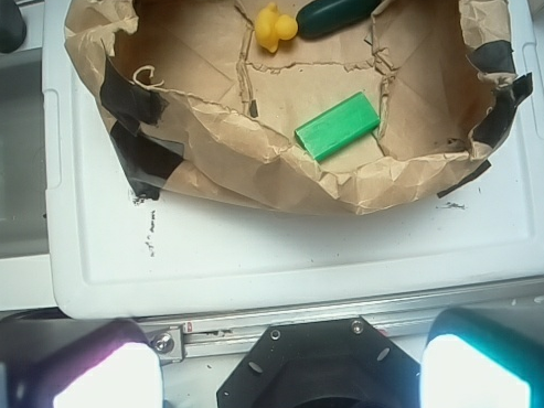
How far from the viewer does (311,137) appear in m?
0.275

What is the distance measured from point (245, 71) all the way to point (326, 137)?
3.34 inches

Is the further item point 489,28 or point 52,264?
point 52,264

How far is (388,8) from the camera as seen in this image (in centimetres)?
28.4

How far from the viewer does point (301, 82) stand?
0.290 metres

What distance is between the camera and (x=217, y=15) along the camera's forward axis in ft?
0.974

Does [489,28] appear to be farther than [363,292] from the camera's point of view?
No

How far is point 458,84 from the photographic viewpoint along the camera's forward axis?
27.2cm

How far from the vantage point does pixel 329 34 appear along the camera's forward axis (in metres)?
0.293

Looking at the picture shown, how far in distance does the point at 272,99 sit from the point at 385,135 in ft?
0.305

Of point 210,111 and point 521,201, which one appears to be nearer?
point 210,111

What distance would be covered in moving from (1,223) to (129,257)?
0.122 meters

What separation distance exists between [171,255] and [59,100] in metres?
0.157

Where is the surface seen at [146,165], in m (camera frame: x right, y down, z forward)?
(-0.081, -0.024, 0.234)

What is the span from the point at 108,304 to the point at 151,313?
1.34 inches

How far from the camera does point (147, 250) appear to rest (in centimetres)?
27.6

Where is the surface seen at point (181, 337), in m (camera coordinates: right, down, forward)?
(-0.068, 0.100, 0.267)

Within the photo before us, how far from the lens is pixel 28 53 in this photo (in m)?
0.305

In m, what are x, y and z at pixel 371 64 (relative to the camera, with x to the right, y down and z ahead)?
(0.079, -0.111, 0.288)

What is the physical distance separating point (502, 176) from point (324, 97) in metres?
0.153

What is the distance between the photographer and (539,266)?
26.7 centimetres
